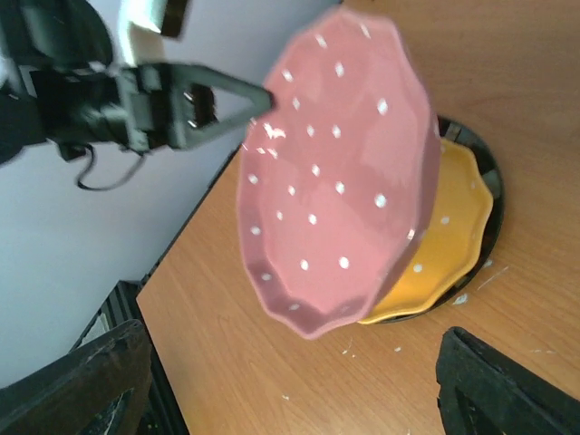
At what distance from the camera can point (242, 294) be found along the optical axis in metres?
0.467

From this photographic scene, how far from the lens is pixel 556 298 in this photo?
0.859 ft

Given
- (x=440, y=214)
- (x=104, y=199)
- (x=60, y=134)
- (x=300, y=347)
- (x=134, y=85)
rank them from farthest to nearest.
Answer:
(x=104, y=199)
(x=300, y=347)
(x=60, y=134)
(x=440, y=214)
(x=134, y=85)

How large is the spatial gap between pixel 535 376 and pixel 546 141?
0.318 meters

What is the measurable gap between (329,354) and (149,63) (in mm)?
307

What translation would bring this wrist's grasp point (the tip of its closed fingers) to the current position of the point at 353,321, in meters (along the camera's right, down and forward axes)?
(0.030, 0.019, 0.079)

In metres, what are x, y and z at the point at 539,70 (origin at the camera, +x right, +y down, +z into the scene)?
(0.240, -0.140, 0.336)

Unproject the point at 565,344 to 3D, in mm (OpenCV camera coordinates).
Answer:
(196, 92, 249)

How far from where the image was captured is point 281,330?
1.332 ft

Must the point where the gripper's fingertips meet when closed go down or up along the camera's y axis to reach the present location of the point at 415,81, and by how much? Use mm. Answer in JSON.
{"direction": "up", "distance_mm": 93}

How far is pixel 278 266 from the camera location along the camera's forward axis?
271 millimetres

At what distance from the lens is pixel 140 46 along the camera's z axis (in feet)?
0.867

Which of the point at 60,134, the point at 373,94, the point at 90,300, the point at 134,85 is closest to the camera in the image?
the point at 373,94

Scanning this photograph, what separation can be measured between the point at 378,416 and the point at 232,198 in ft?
1.203

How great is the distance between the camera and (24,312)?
0.616 m

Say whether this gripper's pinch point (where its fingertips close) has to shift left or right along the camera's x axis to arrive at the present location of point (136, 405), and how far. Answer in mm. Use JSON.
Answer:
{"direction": "left", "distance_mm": 40}

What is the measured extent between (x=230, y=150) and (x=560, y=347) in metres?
0.563

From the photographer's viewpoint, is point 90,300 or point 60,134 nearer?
point 60,134

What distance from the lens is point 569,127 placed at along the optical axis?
0.301 metres

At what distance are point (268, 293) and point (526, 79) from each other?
0.320 meters

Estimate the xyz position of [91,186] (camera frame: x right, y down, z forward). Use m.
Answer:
(-0.325, -0.049, 0.579)

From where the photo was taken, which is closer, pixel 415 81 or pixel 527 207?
pixel 415 81

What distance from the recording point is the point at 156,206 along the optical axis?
655 millimetres

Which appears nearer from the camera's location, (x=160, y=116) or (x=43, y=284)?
(x=160, y=116)

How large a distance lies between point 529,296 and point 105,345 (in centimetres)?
30.3

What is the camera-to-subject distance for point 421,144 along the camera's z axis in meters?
0.151

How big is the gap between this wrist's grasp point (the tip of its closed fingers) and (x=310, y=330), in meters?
0.118
